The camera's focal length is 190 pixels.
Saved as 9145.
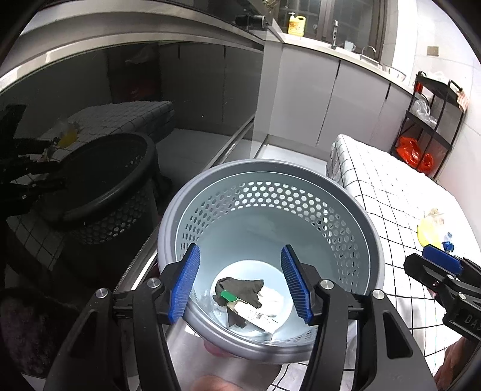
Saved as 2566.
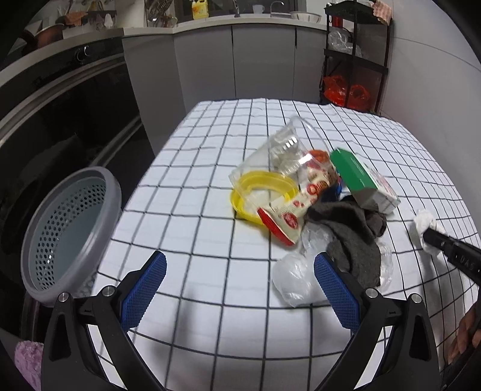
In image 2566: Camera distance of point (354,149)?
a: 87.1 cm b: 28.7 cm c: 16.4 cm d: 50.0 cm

b

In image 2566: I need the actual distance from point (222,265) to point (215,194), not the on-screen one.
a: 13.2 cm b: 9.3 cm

b

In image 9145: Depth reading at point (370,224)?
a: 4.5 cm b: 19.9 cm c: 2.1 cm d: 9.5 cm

b

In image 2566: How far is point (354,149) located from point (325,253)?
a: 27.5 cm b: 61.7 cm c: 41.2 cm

a

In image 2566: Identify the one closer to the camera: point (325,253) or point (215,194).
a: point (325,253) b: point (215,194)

a

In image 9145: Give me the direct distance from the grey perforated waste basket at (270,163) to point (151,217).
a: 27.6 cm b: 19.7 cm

b

